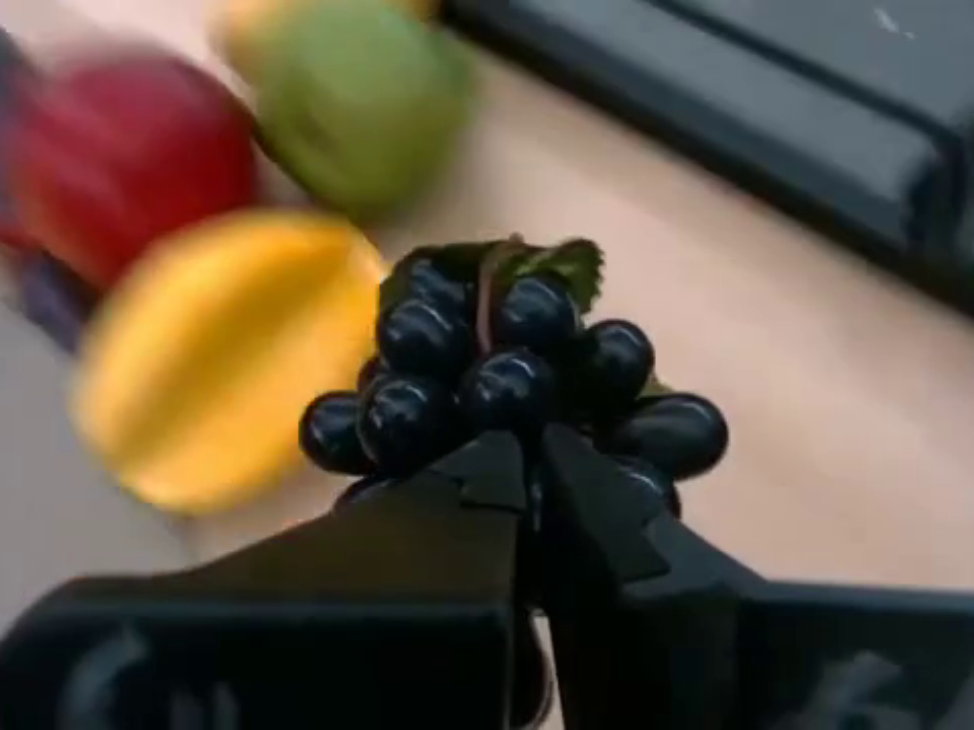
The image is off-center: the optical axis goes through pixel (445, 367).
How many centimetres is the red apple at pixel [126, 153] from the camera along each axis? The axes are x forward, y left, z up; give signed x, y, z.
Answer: [18.6, 8.9, 6.0]
